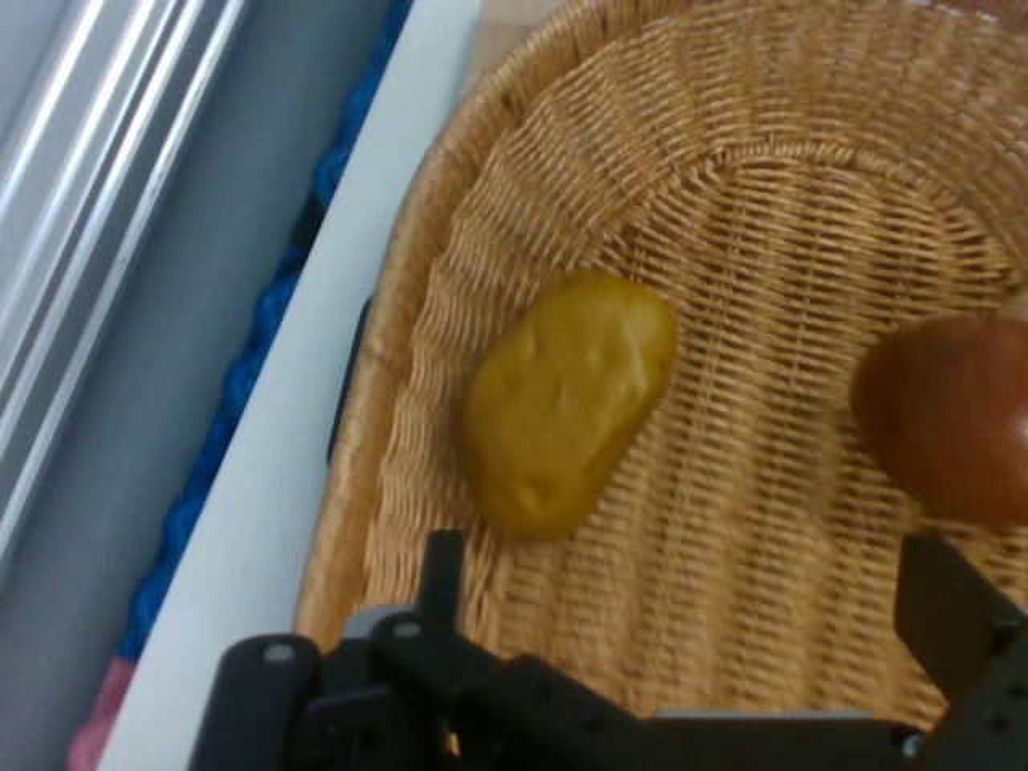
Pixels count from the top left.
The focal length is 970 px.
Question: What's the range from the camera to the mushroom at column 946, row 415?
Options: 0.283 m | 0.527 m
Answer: 0.283 m

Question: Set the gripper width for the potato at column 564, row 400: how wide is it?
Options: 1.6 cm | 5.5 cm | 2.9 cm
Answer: 5.5 cm

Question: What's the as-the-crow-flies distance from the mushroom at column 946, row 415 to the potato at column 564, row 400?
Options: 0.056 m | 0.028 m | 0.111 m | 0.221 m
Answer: 0.111 m

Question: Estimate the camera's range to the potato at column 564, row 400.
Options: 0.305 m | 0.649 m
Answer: 0.305 m

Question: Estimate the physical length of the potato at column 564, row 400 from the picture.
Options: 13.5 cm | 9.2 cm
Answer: 9.2 cm

